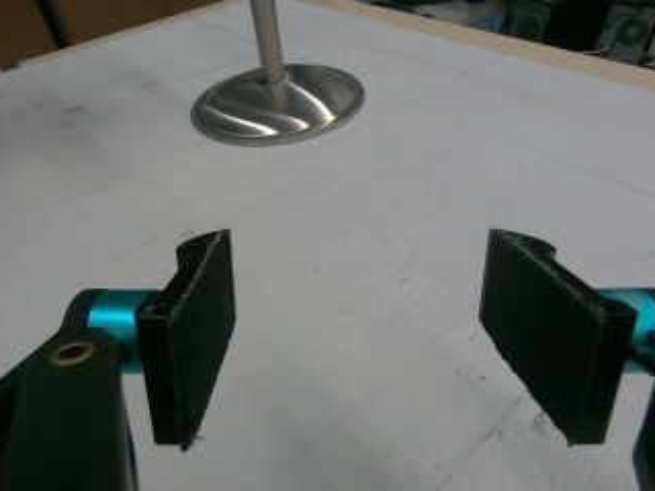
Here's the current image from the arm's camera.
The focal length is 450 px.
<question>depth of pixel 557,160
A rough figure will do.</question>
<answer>It's 289 mm away.</answer>
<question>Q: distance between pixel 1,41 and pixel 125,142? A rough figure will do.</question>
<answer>Roughly 1302 mm.</answer>
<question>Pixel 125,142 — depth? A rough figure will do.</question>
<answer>Close to 353 mm.</answer>
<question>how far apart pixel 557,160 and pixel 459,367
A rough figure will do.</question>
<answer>~173 mm</answer>
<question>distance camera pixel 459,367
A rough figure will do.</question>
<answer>Pixel 459,367 sits about 187 mm away.</answer>
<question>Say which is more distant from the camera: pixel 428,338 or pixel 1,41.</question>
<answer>Pixel 1,41 is deeper.</answer>
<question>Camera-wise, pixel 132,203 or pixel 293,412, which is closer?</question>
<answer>It's pixel 293,412.</answer>
